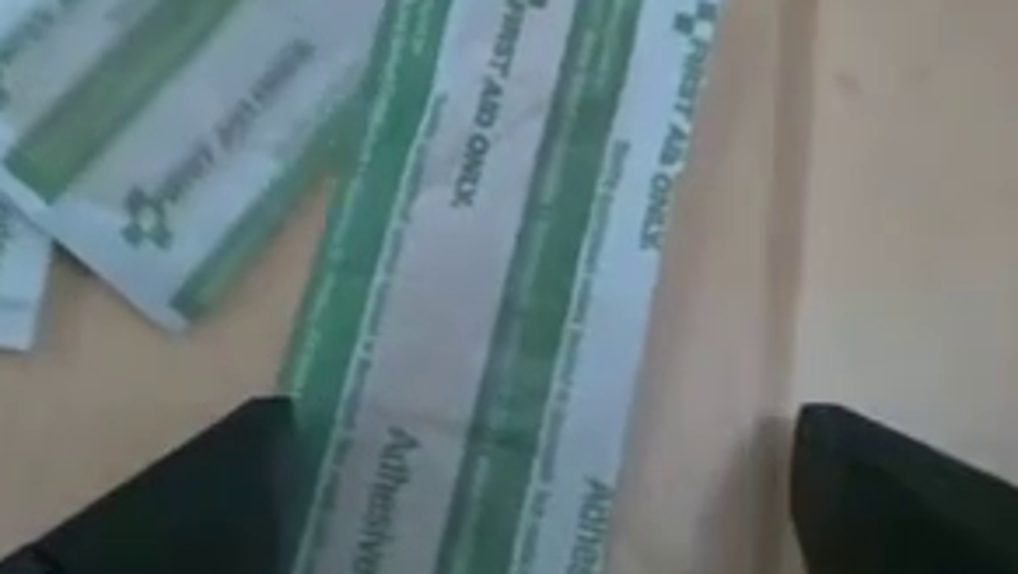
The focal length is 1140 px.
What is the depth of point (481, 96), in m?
0.120
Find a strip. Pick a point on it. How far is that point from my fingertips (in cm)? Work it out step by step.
Where the fingertips would meet: at (551, 445), depth ≈ 10.9 cm
Strip: at (488, 351), depth ≈ 11.3 cm
Forward = object depth − fingertip depth = 11.3 − 10.9 = 0.4 cm
Right of the fingertips ≈ -0.6 cm
Down from the fingertips ≈ -0.9 cm
Total distance = √(forward² + right² + down²) = √(0.4² + (-0.6)² + (-0.9)²) = 1.2 cm
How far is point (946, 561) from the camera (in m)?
0.080
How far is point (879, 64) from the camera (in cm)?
12.3
